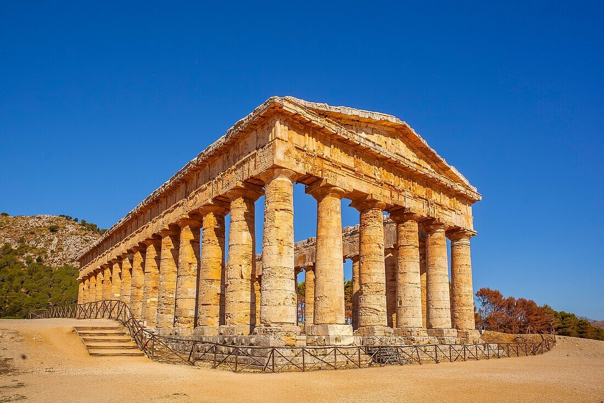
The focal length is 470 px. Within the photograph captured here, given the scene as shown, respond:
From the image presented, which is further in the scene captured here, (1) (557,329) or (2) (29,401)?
(1) (557,329)

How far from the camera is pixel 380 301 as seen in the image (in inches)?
777

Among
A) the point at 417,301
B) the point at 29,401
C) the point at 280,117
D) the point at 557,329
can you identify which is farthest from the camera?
the point at 557,329

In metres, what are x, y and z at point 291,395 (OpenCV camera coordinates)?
(-0.24, 4.33, 10.51)

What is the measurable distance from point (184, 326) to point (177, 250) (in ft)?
17.7

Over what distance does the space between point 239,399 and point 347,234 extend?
21.0 m

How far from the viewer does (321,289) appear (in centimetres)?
1828

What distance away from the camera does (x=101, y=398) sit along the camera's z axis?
9.87 meters

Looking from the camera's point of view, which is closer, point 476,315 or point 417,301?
point 417,301

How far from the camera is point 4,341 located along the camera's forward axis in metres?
16.8

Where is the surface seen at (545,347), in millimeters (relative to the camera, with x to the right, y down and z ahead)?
(14534, 8685, 28047)

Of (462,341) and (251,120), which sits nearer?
(251,120)

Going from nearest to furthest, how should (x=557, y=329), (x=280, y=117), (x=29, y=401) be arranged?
1. (x=29, y=401)
2. (x=280, y=117)
3. (x=557, y=329)

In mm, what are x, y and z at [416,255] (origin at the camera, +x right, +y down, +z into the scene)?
(5539, 2630, 22734)

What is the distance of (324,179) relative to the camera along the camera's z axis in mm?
18891

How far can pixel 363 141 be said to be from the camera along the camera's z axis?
20594 mm

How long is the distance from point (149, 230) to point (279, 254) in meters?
14.6

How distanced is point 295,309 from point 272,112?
726 centimetres

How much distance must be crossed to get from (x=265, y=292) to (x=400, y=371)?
5.22 metres

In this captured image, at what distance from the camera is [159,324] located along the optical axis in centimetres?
2436

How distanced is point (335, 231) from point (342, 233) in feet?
40.4

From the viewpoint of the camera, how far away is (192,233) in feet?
78.3

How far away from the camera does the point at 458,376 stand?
541 inches
